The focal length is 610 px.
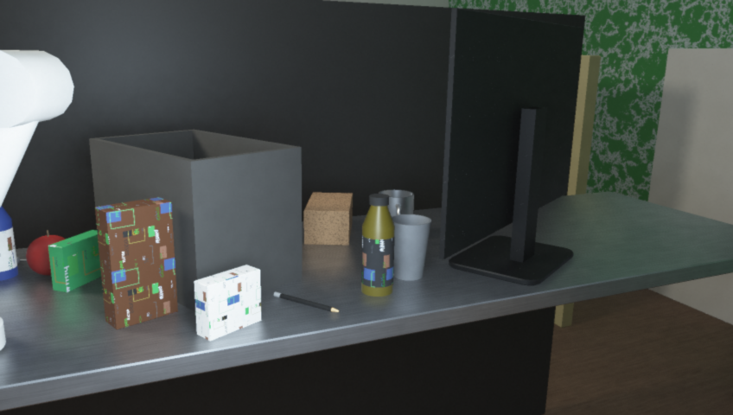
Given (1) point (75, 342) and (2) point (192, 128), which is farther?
(2) point (192, 128)

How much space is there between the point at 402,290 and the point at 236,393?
817 millimetres

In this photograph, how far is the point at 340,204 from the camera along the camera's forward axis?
1.230 meters

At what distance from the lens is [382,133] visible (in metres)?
1.587

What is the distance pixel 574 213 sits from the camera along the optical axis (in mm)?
1476

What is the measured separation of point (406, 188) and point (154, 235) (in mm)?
925

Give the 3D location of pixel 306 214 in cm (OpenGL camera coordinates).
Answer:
(-11.7, -1.4, -117.8)

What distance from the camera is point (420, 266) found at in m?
1.011

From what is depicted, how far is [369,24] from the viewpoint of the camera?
1503mm

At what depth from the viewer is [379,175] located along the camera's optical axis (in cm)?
161.2

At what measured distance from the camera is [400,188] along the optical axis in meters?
1.647

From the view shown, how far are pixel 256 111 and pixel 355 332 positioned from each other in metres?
0.757

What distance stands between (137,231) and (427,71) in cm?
99.8

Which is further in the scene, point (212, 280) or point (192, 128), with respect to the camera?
point (192, 128)

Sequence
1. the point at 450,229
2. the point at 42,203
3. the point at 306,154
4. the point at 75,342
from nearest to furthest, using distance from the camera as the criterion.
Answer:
the point at 75,342, the point at 450,229, the point at 42,203, the point at 306,154

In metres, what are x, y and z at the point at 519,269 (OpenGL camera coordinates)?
(0.264, -0.107, -1.046)

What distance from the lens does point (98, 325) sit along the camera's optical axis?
0.825 m
